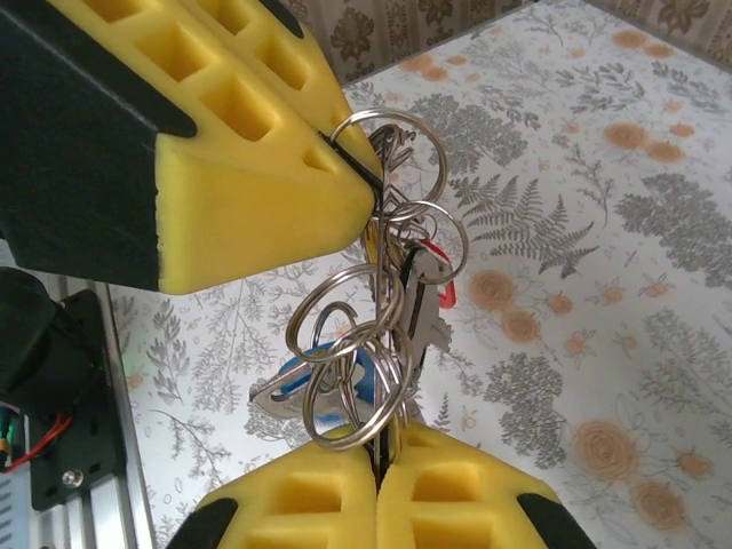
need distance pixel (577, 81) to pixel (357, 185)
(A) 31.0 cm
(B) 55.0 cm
(B) 55.0 cm
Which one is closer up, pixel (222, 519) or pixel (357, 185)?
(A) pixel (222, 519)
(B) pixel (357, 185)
(A) pixel (222, 519)
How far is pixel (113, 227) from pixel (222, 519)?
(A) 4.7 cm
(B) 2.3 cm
(A) 4.7 cm
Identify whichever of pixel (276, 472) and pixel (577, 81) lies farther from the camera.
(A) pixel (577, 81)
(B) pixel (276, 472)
(A) pixel (577, 81)
